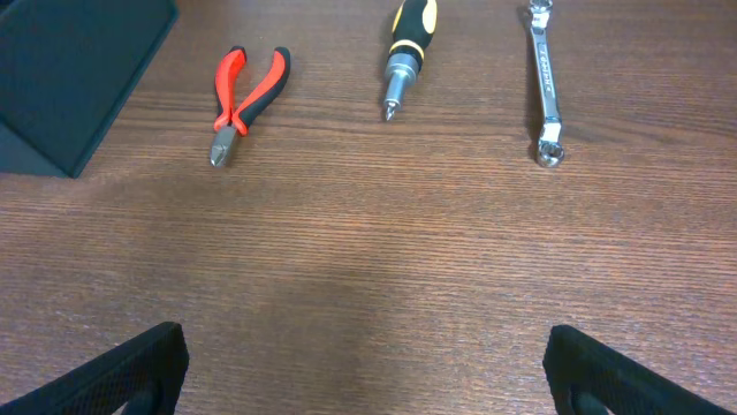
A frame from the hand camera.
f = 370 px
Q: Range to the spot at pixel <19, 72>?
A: ~7.6 inches
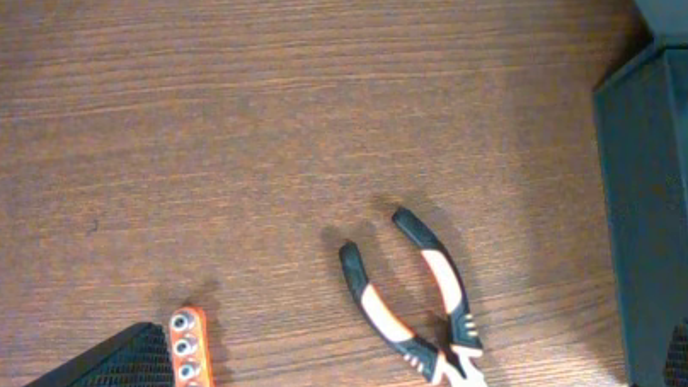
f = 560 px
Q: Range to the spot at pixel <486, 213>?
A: ~12.8 inches
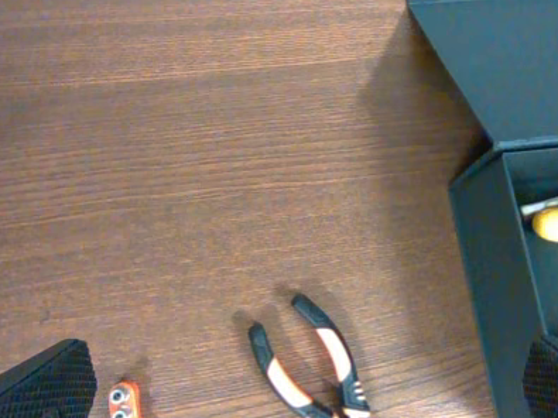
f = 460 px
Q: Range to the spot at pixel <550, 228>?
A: ~12.5 inches
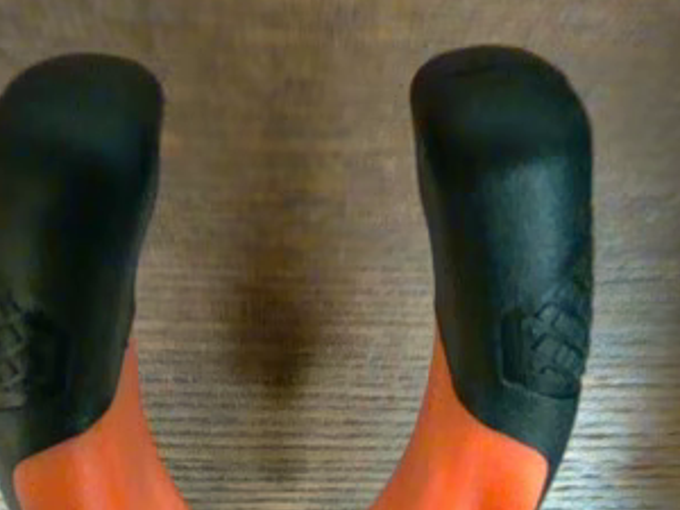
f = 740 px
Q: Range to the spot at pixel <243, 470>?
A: ~4.6 inches
